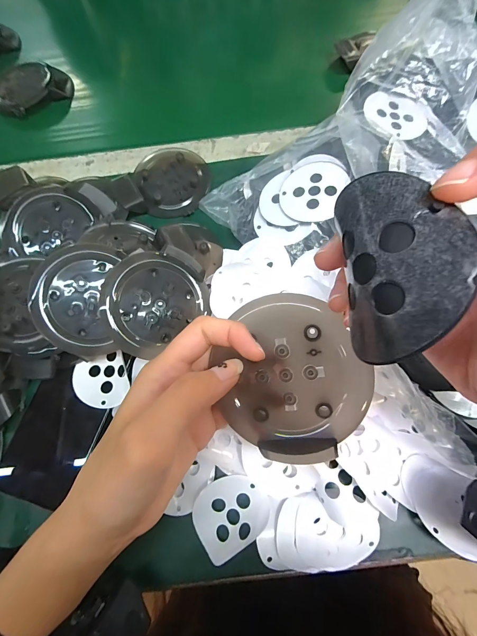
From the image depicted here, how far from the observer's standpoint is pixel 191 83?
718mm

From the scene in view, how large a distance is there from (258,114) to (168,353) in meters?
0.852

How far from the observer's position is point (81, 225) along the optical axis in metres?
0.285

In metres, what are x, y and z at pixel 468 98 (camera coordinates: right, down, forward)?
(0.197, -0.189, 0.254)

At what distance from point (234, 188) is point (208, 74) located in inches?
23.56

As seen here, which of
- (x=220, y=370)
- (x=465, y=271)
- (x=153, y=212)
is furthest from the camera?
(x=153, y=212)

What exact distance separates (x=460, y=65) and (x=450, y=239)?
286 mm

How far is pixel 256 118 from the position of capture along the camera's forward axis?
0.801 meters

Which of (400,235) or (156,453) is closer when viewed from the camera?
(400,235)

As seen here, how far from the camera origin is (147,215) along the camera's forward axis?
1.077 feet

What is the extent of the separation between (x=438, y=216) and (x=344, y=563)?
0.245 meters

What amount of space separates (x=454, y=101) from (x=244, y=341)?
293 millimetres

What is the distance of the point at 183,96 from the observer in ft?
2.423

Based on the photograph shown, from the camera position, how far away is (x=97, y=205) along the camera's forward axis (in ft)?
0.961

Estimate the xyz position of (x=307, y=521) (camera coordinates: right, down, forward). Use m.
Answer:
(0.049, 0.145, 0.211)

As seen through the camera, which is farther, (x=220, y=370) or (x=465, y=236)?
(x=220, y=370)

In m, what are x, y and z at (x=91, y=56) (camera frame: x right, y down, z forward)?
(-0.295, -0.524, 0.593)

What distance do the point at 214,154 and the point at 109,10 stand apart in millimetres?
473

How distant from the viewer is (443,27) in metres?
0.245

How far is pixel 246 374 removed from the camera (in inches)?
6.84

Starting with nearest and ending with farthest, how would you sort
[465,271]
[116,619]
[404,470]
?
[465,271] → [116,619] → [404,470]

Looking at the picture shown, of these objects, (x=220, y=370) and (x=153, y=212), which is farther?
(x=153, y=212)

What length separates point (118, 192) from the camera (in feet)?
1.031
